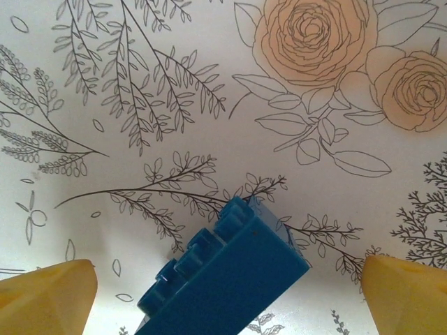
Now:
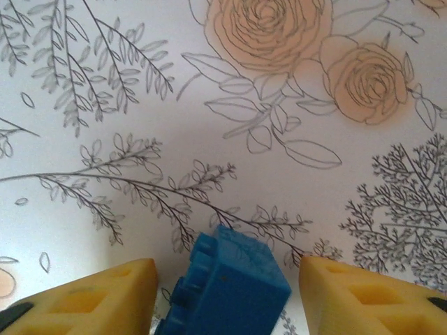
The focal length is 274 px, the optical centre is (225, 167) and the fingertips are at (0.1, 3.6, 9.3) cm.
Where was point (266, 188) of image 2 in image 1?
[316, 197]
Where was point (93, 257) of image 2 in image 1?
[157, 263]
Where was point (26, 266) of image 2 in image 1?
[102, 271]
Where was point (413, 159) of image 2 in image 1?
out of view
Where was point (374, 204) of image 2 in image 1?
[427, 211]
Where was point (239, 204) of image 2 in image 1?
[291, 213]
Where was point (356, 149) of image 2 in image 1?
[406, 156]
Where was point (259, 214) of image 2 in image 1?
[310, 222]
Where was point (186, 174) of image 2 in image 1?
[239, 187]
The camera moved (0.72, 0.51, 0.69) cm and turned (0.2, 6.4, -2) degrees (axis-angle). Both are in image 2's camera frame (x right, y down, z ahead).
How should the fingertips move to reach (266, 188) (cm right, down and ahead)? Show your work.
Match in image 1: (316, 197)
Lens distortion: small
Corrected for the turn = (316, 197) rotated by (-0.2, -6.4, 2) degrees = (282, 200)
Disparity in x = 282 - 266 = 16 px
Pixels from centre = 282 - 225 = 57 px
Depth = (focal length × move right - pixels from centre × move ahead) / disparity = (274 × 0.72 - 57 × 0.69) / 16 = (197.28 - 39.33) / 16 = 157.95 / 16 = 9.9 cm
Right of the camera = (x - centre x) × depth / focal length = (266 - 225) × 9.9 / 274 = 1.5 cm
Down from the camera = (y - centre y) × depth / focal length = (188 - 167) × 9.9 / 274 = 0.8 cm
From the fingertips = (right, down, depth) - fingertips = (1.5, 0.8, 9.9) - (0.1, 3.6, 9.3) = (1.4, -2.8, 0.6) cm
Between the fingers? no
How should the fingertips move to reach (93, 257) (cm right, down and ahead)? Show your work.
Match in image 1: (157, 263)
Lens distortion: small
Corrected for the turn = (157, 263) rotated by (-0.2, -6.4, 2) degrees = (120, 264)
Disparity in x = 120 - 93 = 27 px
Pixels from centre = 120 - 225 = -105 px
Depth = (focal length × move right - pixels from centre × move ahead) / disparity = (274 × 0.72 - (-105) × 0.69) / 27 = (197.28 - (-72.45)) / 27 = 269.73 / 27 = 10.0 cm
Right of the camera = (x - centre x) × depth / focal length = (93 - 225) × 10.0 / 274 = -4.8 cm
Down from the camera = (y - centre y) × depth / focal length = (257 - 167) × 10.0 / 274 = 3.3 cm
From the fingertips = (right, down, depth) - fingertips = (-4.8, 3.3, 10.0) - (0.1, 3.6, 9.3) = (-4.9, -0.3, 0.7) cm
Between the fingers? maybe
